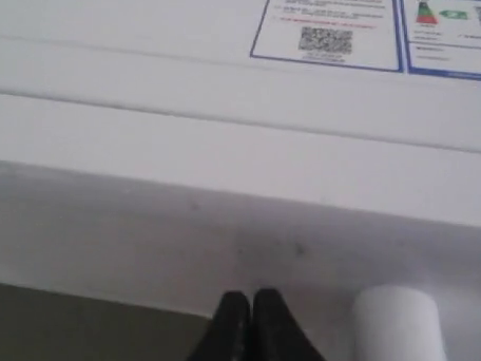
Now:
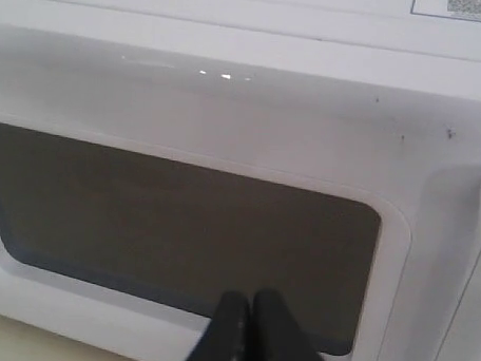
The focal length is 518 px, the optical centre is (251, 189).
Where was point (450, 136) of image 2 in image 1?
[301, 251]
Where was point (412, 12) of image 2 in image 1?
[253, 54]
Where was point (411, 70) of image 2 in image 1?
[244, 154]
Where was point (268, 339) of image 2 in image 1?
on the gripper
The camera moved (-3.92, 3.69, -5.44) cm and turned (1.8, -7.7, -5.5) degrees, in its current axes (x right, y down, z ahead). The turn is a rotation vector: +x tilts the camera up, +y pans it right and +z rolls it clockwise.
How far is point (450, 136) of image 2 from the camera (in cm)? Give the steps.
Same point in image 1: (301, 251)
Lens distortion: small
Corrected for the turn = (301, 251) rotated by (-1.8, 7.7, 5.5) degrees = (366, 277)
Shift in y = 277 - 136 = 141 px
Pixels from centre = 277 - 189 = 88 px
Depth = (focal length * move down - pixels from centre * move ahead) / shift = (518 * 3.69 - 88 * (-5.44)) / 141 = (1911.42 - (-478.72)) / 141 = 2390.14 / 141 = 17.0 cm
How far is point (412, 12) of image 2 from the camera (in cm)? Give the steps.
Same point in image 1: (253, 54)
Lens distortion: small
Corrected for the turn = (253, 54) rotated by (-1.8, 7.7, 5.5) degrees = (335, 74)
Shift in x = 335 - 412 = -77 px
Pixels from centre = 335 - 251 = 84 px
Depth = (focal length * move right - pixels from centre * move ahead) / shift = (518 * (-3.92) - 84 * (-5.44)) / (-77) = (-2030.56 - (-456.96)) / (-77) = -1573.6 / (-77) = 20.4 cm
